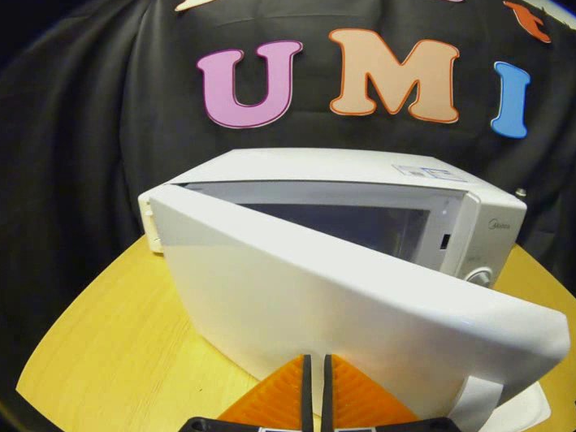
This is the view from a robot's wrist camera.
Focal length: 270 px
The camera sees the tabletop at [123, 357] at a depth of 28.2cm.
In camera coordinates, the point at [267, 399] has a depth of 8.5cm.
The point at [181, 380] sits 25.9cm from the camera.
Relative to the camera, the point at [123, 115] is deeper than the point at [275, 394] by 59.2cm.
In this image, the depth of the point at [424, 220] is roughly 26.6cm.
